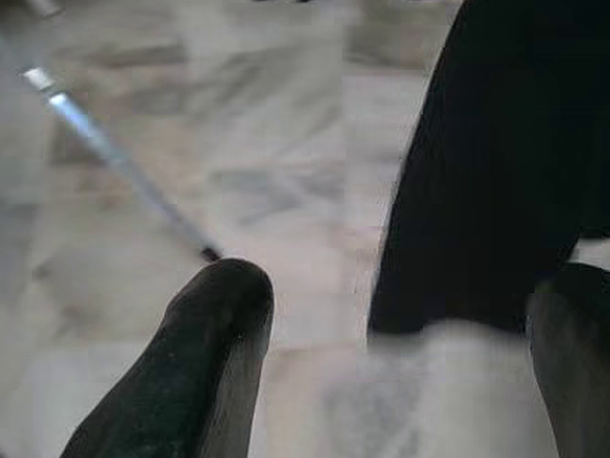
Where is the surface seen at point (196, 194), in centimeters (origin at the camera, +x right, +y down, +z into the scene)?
(-19.1, -5.8, 102.3)

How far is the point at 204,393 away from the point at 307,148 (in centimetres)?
97.2

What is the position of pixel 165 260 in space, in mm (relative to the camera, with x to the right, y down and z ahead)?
(-231, 55, 957)

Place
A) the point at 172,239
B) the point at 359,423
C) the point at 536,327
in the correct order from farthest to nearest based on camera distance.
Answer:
the point at 172,239 → the point at 359,423 → the point at 536,327

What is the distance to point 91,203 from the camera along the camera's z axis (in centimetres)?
106.4

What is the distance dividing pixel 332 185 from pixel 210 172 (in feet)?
0.762

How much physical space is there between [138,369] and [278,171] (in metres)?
0.950

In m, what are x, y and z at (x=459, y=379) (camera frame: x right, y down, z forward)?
(0.220, 0.215, 0.770)

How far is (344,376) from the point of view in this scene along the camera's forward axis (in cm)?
80.3

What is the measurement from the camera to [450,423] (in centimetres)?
74.4

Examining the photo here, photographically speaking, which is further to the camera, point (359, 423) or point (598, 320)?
point (359, 423)

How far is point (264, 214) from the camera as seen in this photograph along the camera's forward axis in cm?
96.7

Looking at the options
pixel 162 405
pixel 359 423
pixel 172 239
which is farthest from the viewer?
pixel 172 239

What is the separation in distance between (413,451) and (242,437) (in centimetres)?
72.8

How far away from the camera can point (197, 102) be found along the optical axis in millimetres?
1152

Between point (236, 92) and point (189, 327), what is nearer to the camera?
point (189, 327)

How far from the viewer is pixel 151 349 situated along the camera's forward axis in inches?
2.80

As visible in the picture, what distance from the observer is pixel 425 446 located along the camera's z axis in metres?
0.736

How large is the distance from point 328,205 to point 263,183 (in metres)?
0.131

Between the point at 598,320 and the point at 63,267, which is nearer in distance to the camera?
the point at 598,320

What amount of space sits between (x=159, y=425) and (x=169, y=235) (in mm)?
949

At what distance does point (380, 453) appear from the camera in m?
0.745

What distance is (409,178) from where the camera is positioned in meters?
0.262
